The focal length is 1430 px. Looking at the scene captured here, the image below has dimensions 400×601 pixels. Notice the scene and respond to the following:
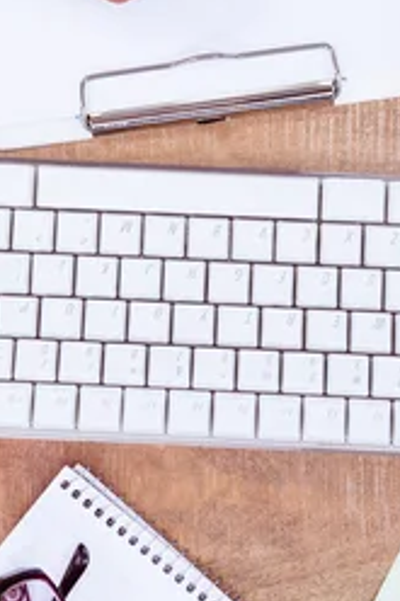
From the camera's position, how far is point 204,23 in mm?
835

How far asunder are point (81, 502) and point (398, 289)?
0.22 meters

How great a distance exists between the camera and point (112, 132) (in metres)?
0.84

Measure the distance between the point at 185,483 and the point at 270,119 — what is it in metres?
0.22

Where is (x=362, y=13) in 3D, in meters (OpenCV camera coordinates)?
(0.10, -0.17, 0.83)

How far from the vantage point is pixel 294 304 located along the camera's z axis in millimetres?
828

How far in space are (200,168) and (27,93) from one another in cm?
11

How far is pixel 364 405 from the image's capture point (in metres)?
0.83

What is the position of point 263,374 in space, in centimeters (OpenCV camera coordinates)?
(4, 4, 83)

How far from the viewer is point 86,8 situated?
2.74 feet

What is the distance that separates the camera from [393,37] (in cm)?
84

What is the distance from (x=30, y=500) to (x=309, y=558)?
0.56 ft

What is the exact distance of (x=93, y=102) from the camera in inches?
32.9

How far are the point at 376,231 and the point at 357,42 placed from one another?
11cm

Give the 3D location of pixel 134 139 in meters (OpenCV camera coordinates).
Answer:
(-0.04, -0.10, 0.85)

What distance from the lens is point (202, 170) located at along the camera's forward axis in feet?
2.71

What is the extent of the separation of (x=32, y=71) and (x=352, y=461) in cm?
30

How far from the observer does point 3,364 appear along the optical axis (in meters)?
0.82
